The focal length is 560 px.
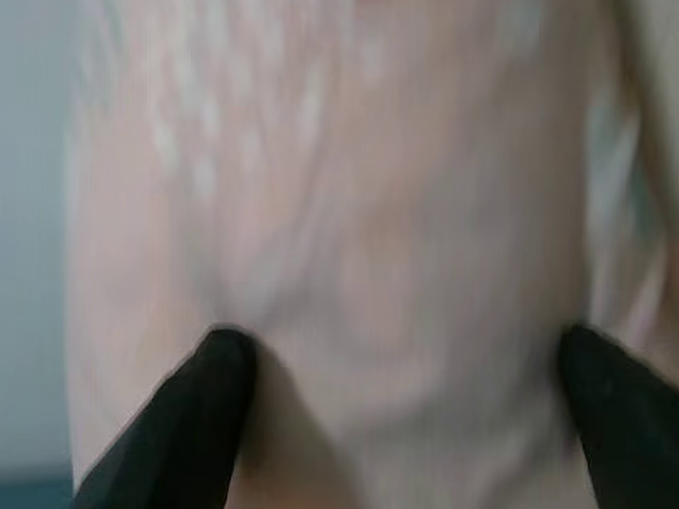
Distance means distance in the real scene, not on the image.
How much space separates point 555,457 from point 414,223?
0.047 m

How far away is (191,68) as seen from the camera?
0.111 meters

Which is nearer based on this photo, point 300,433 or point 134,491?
point 134,491

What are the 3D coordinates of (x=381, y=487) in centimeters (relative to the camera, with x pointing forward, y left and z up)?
(9.6, -0.7, -4.0)

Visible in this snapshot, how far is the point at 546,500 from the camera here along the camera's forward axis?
0.093 meters

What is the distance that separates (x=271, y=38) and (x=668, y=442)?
0.088 m

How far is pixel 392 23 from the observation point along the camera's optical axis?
0.092 metres

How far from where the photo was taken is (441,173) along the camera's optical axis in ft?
0.298

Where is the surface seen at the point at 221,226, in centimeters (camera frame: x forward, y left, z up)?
(10.5, 2.1, 0.5)

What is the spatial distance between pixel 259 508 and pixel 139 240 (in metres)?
0.061

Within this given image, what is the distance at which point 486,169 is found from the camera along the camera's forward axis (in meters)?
0.092

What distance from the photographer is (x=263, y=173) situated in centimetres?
9.9

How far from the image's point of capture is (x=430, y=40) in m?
0.092

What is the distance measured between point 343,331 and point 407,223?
2.1cm

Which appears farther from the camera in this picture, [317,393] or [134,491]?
[317,393]

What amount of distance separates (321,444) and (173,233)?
0.050 metres

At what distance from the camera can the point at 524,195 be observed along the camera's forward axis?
9.5cm

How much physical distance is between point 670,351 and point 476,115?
2.61 inches

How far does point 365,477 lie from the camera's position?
9.6 cm

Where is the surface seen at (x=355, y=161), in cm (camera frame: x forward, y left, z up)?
(9.2, -0.3, 1.5)

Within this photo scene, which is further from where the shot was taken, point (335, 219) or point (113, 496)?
point (335, 219)
